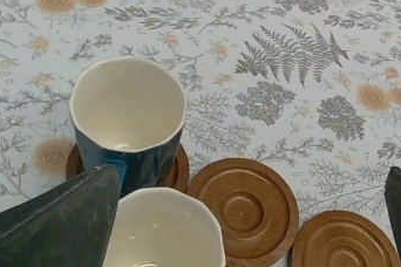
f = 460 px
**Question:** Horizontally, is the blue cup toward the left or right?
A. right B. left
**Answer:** B. left

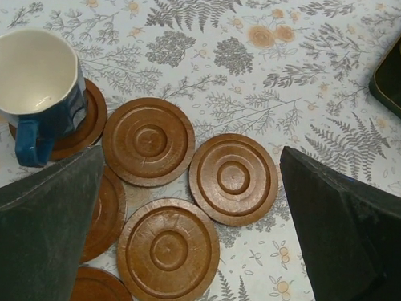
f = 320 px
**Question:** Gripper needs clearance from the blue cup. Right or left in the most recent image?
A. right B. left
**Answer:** A. right

